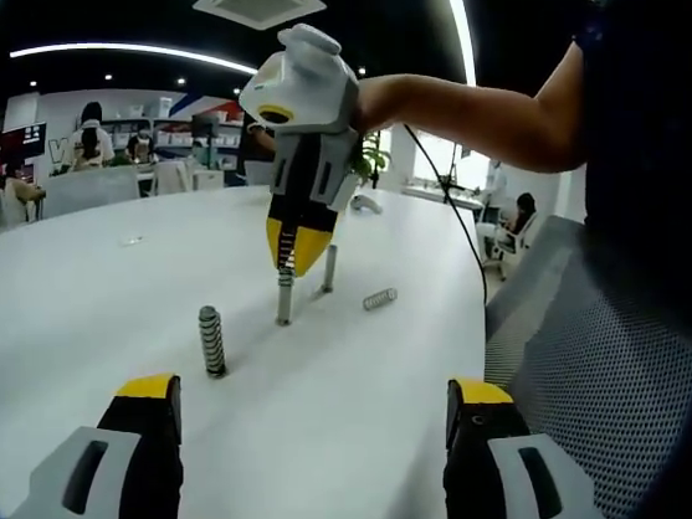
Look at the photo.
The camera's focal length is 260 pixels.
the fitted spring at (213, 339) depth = 16 cm.
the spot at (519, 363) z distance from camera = 21 cm.
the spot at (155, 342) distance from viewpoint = 18 cm.
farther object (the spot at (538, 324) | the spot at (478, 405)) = The spot at (538, 324).
